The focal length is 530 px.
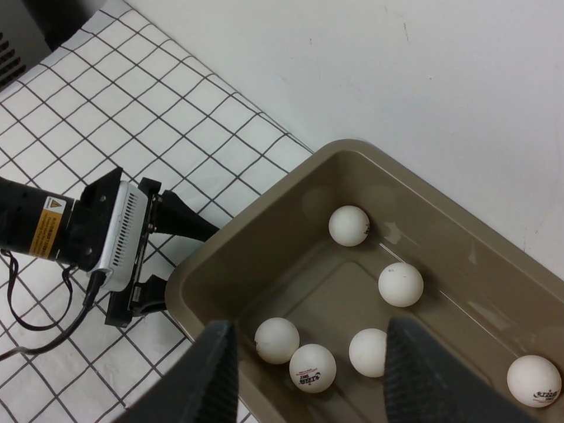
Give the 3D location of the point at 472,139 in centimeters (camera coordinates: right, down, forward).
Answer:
(13.2, -5.0, 36.8)

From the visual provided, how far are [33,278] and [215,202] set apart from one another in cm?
20.3

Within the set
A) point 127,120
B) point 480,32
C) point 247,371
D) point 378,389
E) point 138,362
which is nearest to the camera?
point 480,32

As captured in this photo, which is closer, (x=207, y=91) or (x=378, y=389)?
(x=378, y=389)

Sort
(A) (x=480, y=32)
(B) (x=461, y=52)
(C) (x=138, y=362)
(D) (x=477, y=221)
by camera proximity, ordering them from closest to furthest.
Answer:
1. (A) (x=480, y=32)
2. (B) (x=461, y=52)
3. (D) (x=477, y=221)
4. (C) (x=138, y=362)

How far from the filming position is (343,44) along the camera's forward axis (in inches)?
16.34

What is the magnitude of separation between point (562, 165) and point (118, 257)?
299 millimetres

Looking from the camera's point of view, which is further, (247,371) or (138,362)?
(138,362)

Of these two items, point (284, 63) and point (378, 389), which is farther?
point (284, 63)

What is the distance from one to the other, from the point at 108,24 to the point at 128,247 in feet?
1.623

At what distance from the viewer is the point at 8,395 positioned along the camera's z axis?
496 millimetres

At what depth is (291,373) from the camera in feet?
1.472

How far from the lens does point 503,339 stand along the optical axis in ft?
1.522

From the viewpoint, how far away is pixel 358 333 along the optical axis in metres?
0.460

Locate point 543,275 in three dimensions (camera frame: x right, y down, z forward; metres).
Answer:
(0.197, 0.048, 0.398)

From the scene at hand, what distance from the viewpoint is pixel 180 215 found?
50.8cm

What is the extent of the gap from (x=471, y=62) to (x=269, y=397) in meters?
0.266

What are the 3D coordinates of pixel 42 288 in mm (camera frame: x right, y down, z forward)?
(-247, 80, 554)

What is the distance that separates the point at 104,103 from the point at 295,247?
0.340 m

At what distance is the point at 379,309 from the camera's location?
1.633 feet

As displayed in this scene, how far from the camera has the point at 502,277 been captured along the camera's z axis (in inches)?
16.60

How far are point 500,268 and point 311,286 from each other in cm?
17.8

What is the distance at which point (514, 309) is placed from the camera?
1.424ft
